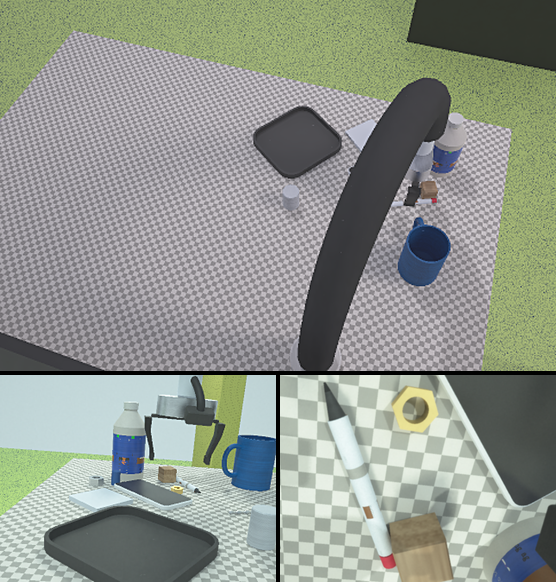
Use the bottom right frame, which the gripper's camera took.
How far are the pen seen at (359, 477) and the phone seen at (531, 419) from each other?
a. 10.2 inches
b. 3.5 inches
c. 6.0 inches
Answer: b. 3.5 inches
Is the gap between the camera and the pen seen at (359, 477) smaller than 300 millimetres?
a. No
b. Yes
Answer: b. Yes
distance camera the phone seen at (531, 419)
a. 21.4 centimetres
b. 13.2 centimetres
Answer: b. 13.2 centimetres
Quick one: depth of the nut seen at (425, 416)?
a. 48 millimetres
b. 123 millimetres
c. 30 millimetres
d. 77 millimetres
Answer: b. 123 millimetres
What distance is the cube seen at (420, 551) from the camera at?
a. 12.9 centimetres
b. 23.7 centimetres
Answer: a. 12.9 centimetres
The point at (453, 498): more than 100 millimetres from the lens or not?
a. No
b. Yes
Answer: b. Yes
